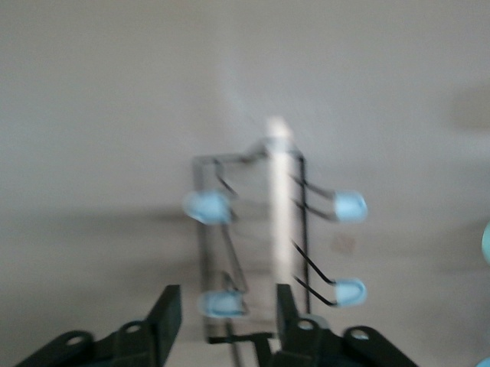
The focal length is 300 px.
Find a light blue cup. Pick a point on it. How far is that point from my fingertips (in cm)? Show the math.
Where the fingertips would meet: pixel (228, 298), depth ≈ 16.4 cm
Light blue cup: pixel (208, 206), depth ≈ 34.5 cm
Forward = object depth − fingertip depth = 34.5 − 16.4 = 18.1 cm
Right of the fingertips ≈ -3.5 cm
Down from the fingertips ≈ -3.9 cm
Straight-line distance = √(forward² + right² + down²) = √(18.1² + (-3.5)² + (-3.9)²) = 18.8 cm
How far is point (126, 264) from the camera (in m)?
0.36
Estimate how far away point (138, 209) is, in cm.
35.6
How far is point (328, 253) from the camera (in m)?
0.38
